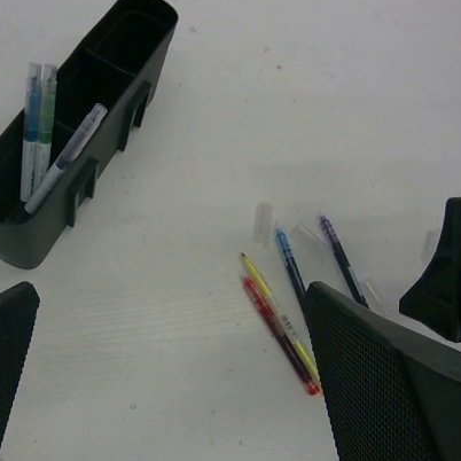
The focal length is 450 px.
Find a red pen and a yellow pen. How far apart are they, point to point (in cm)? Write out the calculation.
Red pen: pixel (264, 309), depth ≈ 40.0 cm
Yellow pen: pixel (250, 268), depth ≈ 41.1 cm
Difference in the image plane ≈ 3.7 cm
Depth difference = 41.1 - 40.0 = 1.1 cm
Straight-line distance = √(difference in the image plane² + depth difference²) = √(3.7² + 1.1²) = 3.9 cm
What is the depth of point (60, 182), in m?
0.296
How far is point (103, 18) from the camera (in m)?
0.354
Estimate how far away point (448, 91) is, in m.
0.585
